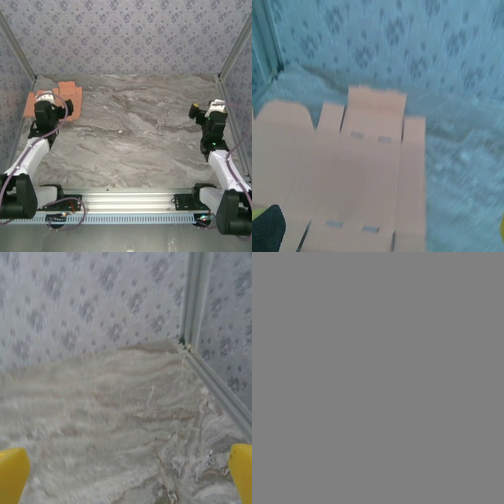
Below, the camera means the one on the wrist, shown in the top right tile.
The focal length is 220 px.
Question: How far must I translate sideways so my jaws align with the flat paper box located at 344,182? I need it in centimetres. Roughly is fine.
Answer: 6 cm left

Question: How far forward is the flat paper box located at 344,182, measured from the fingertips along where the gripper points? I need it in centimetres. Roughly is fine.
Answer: 18 cm

